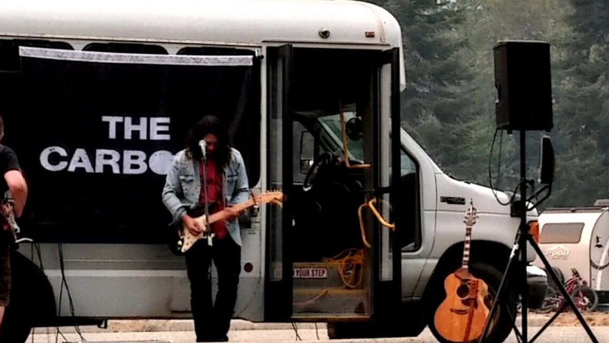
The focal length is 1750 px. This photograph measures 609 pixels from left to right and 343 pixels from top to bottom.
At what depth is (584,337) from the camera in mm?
16442

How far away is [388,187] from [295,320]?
1227mm

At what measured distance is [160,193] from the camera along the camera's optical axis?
12.7m

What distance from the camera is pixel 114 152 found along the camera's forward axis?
12.7m

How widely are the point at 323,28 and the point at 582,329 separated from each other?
687 centimetres

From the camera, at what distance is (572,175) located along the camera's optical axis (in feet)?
171

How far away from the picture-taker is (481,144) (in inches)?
2134

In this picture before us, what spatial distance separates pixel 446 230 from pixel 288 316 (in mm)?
1725

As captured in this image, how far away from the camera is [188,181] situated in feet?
40.1

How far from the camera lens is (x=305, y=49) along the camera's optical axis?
42.8 ft

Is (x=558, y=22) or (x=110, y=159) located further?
(x=558, y=22)

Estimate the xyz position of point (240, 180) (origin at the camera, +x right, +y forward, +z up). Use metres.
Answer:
(-0.45, 12.35, -0.06)

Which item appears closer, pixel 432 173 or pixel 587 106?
pixel 432 173

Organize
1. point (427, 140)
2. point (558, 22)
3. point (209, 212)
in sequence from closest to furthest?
point (209, 212) → point (427, 140) → point (558, 22)

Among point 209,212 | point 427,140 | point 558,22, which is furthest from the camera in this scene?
point 558,22

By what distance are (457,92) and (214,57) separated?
4003cm

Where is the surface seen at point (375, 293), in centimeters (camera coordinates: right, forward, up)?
(54, 1331, -93)

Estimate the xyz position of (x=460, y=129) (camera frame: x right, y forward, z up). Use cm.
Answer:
(461, 5145, 123)

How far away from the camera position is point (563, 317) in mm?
24568

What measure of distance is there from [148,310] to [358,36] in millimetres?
2587

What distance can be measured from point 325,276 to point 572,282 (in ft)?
68.7

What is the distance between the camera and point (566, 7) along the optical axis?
6762 cm

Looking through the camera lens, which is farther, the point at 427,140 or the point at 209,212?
the point at 427,140
